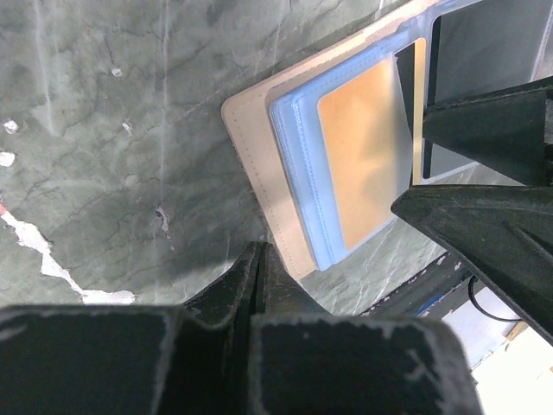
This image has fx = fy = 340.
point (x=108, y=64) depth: 8.7 centimeters.
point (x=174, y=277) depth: 13.6 centimeters.
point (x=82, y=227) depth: 10.5 centimeters.
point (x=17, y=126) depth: 8.4 centimeters.
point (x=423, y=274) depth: 27.2 centimeters.
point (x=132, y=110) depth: 9.6 centimeters.
